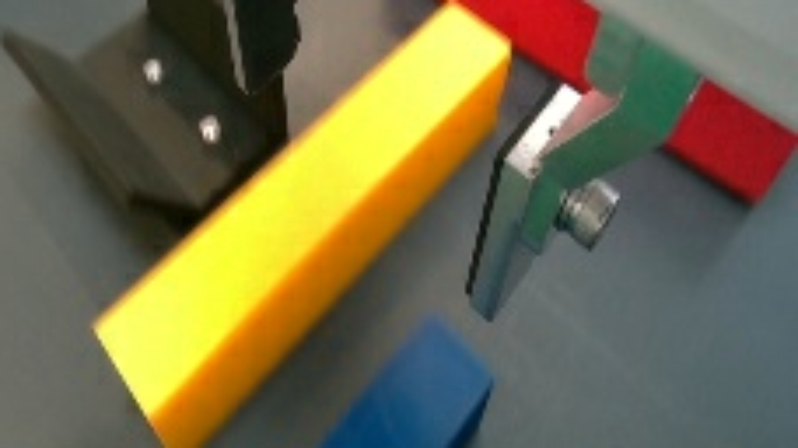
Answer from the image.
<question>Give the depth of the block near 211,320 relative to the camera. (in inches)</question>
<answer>7.7 in</answer>
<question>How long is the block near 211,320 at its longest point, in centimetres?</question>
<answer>19.7 cm</answer>
